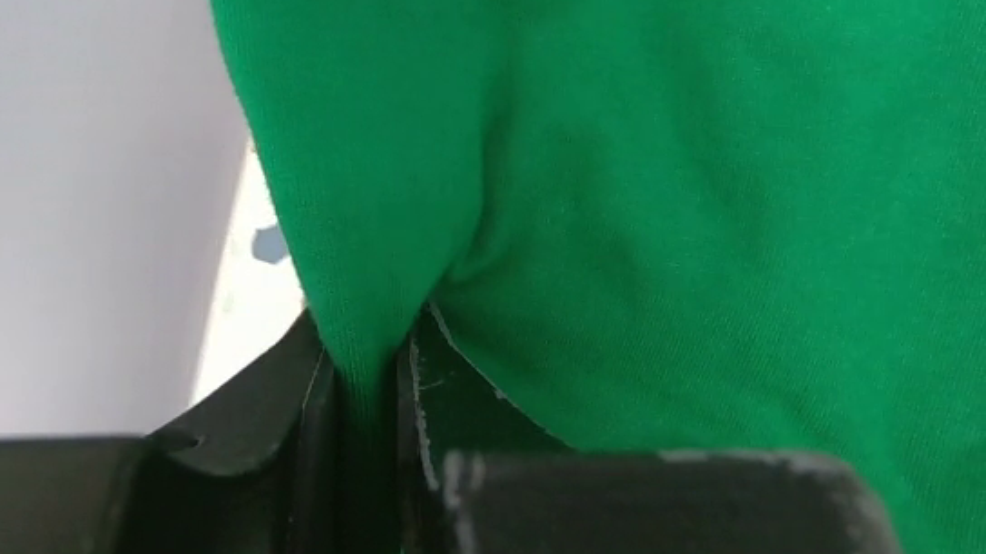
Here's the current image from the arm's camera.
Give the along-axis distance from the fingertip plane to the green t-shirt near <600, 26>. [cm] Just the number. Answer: 4.8
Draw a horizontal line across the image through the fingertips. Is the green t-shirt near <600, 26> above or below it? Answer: above
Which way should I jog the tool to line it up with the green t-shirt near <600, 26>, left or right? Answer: right
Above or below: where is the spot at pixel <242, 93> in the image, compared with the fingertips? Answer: above
